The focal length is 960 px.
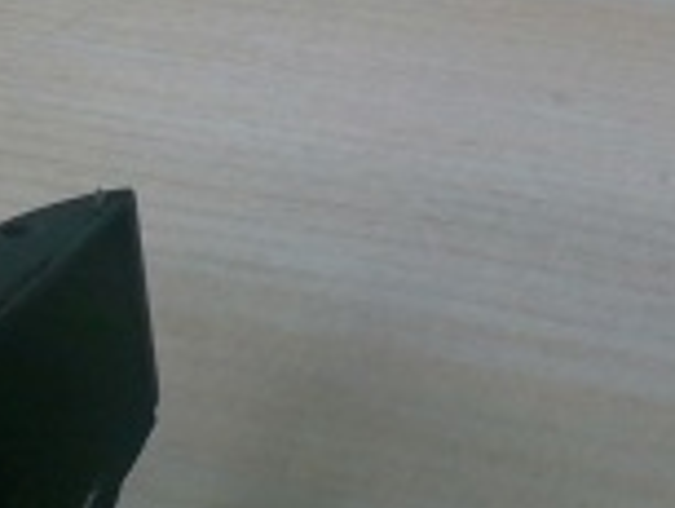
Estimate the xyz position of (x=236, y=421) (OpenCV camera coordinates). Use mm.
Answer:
(-11, 19, 115)

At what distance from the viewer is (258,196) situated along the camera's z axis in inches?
4.99

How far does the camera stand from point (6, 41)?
0.147 metres

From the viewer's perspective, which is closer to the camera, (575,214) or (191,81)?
(575,214)

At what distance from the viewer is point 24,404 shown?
0.072 m

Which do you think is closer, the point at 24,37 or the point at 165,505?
the point at 165,505

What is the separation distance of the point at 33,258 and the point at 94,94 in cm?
6.9

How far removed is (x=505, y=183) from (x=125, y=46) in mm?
59

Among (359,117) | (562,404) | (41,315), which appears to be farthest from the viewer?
(359,117)

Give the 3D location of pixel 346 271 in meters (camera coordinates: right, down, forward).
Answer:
(0.002, 0.002, 0.119)

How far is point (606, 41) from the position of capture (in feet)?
0.410

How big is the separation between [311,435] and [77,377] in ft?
0.131

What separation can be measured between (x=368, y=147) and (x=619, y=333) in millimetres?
41

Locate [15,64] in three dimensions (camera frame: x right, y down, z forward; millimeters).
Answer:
(-45, -27, 145)

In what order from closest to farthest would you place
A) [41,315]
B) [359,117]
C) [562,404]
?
[41,315], [562,404], [359,117]

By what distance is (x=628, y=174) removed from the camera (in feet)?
0.381

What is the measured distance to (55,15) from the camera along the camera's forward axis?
0.484 feet

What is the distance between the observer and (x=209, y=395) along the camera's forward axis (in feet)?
0.383

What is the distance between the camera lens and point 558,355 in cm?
10.9

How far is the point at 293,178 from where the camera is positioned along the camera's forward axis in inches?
4.99

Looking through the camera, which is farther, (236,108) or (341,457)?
(236,108)

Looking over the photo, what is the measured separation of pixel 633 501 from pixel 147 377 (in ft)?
0.168
